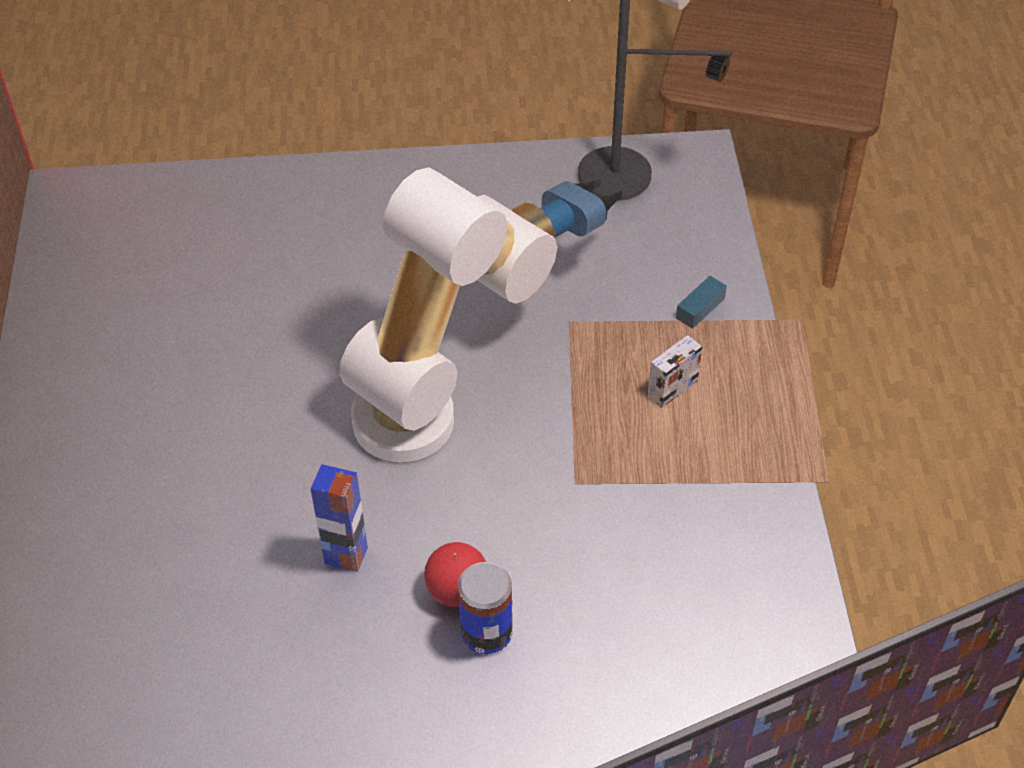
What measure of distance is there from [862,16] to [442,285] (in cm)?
159.8

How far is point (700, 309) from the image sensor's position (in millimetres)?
2285

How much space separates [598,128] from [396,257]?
1404mm

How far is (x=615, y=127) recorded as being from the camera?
2.42 meters

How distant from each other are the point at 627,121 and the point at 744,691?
6.697 feet

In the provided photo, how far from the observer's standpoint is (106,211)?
2467 mm

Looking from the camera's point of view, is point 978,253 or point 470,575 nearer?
point 470,575

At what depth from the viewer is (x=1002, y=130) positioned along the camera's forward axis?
3.67 metres

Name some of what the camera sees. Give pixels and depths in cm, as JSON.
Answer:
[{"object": "box", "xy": [339, 517], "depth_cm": 194.5}, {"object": "gear", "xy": [717, 68], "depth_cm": 221.7}]

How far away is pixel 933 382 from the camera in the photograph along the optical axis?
3187 millimetres

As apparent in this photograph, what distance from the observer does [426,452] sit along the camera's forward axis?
7.035 ft

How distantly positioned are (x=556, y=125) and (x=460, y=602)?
200.9 centimetres

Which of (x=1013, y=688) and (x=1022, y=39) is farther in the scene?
(x=1022, y=39)

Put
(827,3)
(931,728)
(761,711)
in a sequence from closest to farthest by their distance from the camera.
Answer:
(761,711) → (931,728) → (827,3)

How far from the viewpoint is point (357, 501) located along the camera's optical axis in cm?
196.0

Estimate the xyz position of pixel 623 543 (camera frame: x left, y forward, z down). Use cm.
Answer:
(-14.9, 206.4, 21.3)

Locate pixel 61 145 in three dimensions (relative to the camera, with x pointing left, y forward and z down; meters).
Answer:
(1.069, 3.660, -0.566)

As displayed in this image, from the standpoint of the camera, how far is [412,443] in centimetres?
212.8
